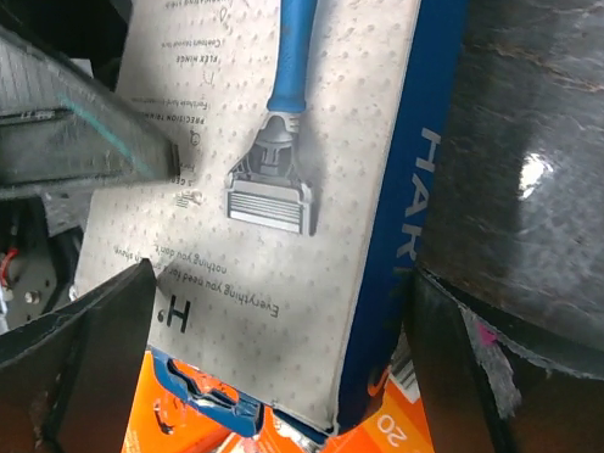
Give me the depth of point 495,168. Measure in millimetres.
163 millimetres, roughly.
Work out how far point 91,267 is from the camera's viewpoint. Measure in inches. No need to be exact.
Estimated at 7 inches.
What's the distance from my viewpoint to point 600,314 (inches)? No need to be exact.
The depth is 6 inches.
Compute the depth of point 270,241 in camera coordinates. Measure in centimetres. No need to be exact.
The depth is 13 centimetres.
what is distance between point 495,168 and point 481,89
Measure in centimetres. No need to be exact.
approx 3 centimetres
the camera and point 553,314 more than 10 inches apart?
nope
